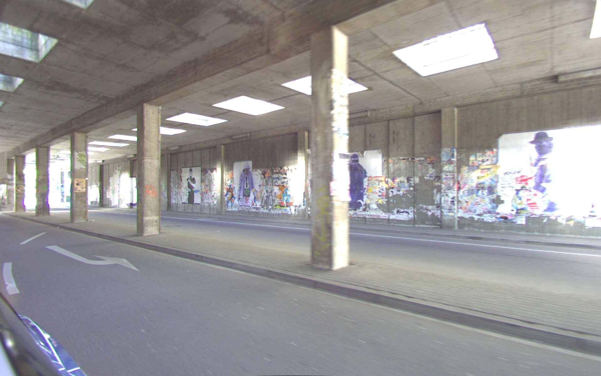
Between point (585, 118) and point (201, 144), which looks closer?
point (585, 118)

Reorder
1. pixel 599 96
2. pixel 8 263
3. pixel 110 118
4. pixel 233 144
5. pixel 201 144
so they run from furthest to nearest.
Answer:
pixel 201 144, pixel 233 144, pixel 110 118, pixel 599 96, pixel 8 263

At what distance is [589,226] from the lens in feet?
30.5

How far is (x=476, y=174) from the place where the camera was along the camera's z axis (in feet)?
36.9

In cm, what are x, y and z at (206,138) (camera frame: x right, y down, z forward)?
(-573, -301, 1999)

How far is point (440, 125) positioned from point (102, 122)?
13.2 m

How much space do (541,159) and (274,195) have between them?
39.5 ft

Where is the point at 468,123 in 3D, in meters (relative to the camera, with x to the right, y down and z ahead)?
(6.33, -2.26, 11.43)

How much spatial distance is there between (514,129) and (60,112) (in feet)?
57.7

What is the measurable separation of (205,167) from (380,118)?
1343cm

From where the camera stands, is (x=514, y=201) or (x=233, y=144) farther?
(x=233, y=144)

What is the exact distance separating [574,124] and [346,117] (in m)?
8.70

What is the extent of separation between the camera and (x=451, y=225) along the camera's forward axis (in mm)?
11577

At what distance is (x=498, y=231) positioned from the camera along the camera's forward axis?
10806 mm

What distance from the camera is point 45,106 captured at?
40.7 ft

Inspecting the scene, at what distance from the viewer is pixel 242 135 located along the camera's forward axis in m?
19.0

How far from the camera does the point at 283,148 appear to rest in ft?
56.9

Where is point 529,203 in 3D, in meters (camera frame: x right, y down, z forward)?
(7.69, 0.52, 10.27)

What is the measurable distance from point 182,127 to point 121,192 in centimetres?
1962

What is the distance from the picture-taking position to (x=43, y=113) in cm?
1338

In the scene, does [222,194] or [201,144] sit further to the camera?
[201,144]

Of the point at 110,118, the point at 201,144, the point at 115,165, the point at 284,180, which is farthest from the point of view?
the point at 115,165

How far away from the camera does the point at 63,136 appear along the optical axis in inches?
609
